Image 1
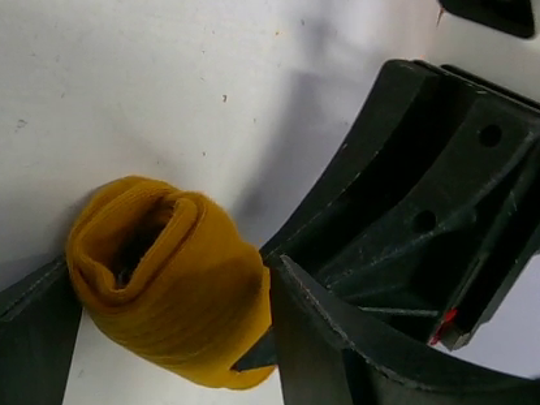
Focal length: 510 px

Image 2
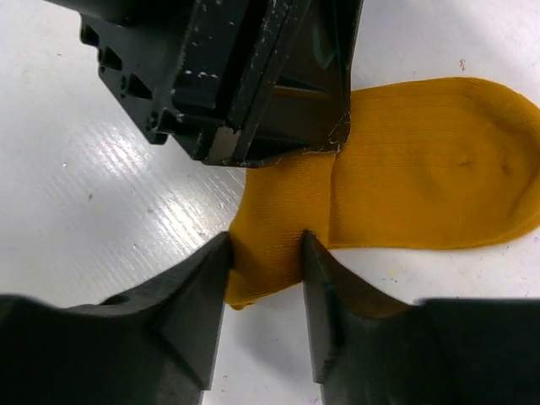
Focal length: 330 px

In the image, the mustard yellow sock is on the right.
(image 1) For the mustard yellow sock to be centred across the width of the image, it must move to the right.
